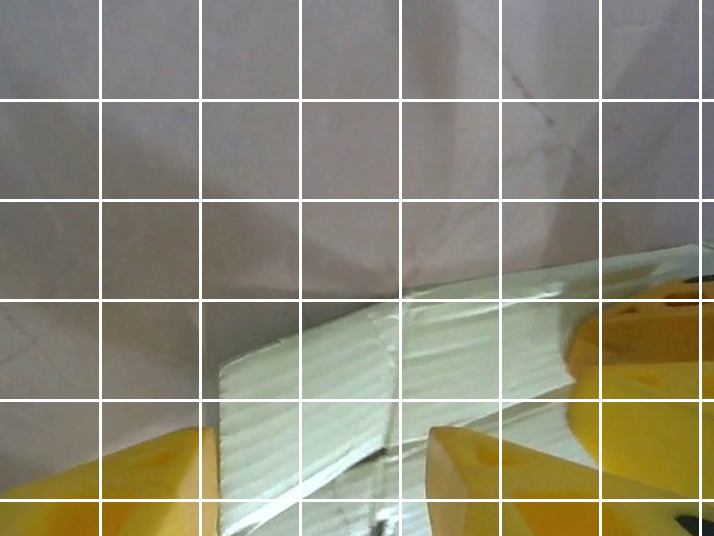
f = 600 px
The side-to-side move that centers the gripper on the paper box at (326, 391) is 1 mm right.
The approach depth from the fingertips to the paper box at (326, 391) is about 22 mm.
